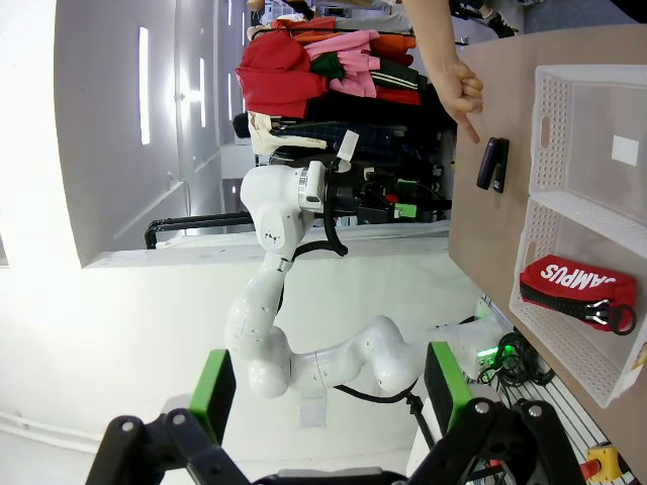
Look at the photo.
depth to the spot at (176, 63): 3.35 m.
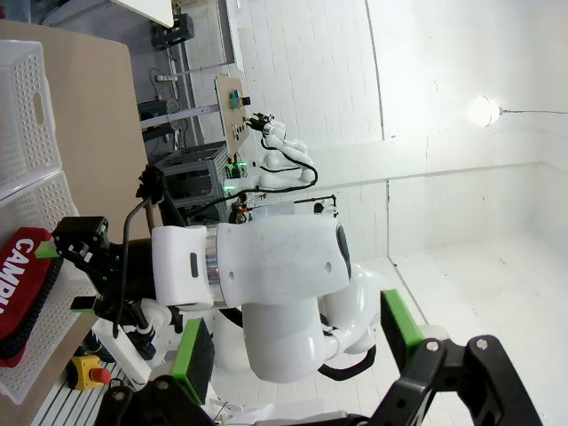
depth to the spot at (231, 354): 0.76 m.
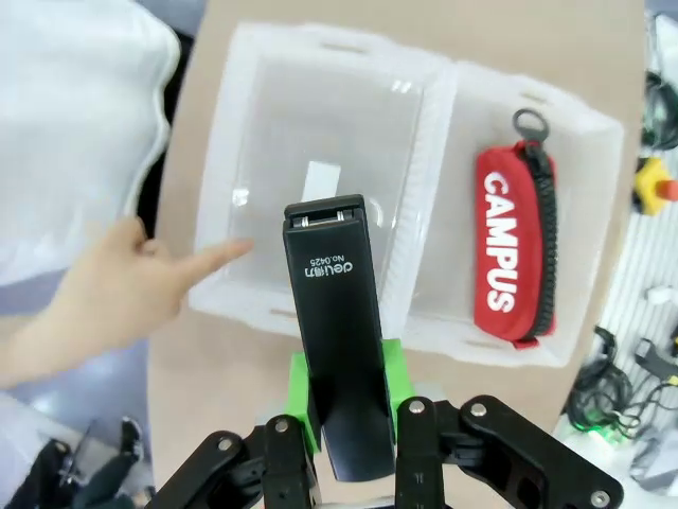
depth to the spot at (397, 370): 0.13 m.
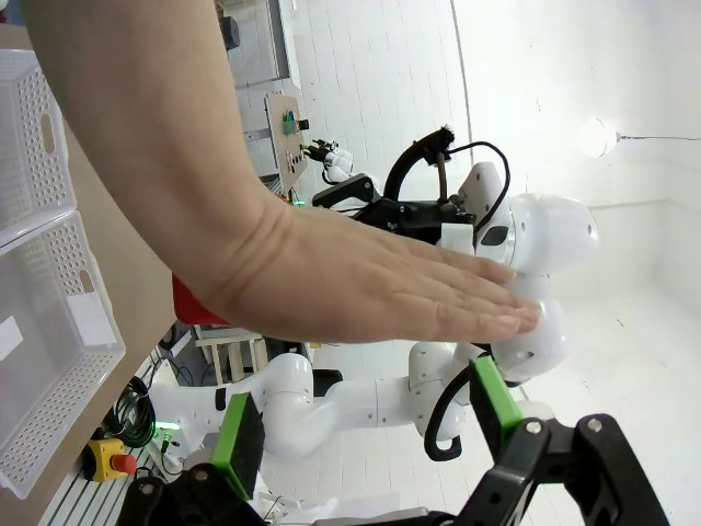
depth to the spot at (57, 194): 0.40 m.
